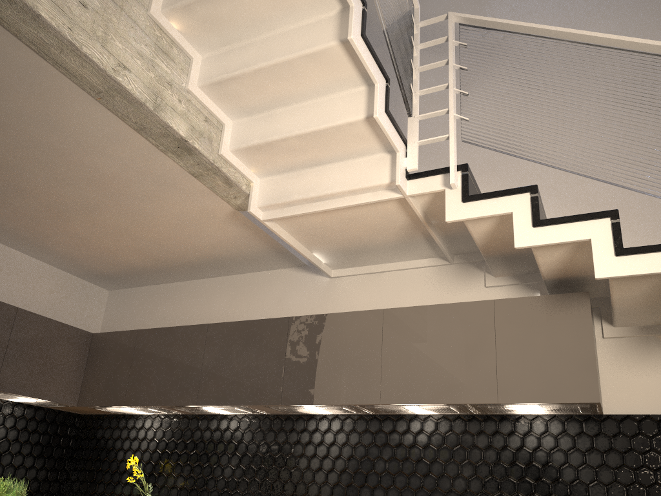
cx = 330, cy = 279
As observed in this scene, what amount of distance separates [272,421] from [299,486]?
44cm

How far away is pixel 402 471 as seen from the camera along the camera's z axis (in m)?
3.16

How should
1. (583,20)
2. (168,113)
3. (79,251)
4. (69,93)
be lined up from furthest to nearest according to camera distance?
1. (79,251)
2. (583,20)
3. (168,113)
4. (69,93)

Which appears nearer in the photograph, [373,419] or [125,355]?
[373,419]

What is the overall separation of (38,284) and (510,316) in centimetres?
331

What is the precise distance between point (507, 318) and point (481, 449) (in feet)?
2.39

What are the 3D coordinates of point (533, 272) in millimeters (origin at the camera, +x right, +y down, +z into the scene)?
(1139, -37, 3206)

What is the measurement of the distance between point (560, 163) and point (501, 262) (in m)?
0.82

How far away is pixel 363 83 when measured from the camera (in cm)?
259

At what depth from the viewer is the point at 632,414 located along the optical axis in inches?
110

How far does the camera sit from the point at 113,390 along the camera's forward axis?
385 cm

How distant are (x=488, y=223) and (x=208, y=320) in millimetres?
2280

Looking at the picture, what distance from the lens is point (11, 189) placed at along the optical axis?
3188 millimetres

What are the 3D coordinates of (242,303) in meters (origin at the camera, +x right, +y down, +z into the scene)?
(-0.63, 0.17, 4.09)

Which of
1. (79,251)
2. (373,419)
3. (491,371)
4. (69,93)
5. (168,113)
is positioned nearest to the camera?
(69,93)

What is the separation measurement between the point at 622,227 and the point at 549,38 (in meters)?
1.12

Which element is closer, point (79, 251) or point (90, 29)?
point (90, 29)

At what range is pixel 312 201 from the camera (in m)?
2.96

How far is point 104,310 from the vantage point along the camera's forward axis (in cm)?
470

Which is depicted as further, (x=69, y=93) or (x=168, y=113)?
(x=168, y=113)

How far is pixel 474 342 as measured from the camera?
2.88 m

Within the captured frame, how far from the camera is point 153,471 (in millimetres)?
3893

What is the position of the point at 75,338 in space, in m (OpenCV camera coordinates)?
(-1.78, 0.41, 3.99)
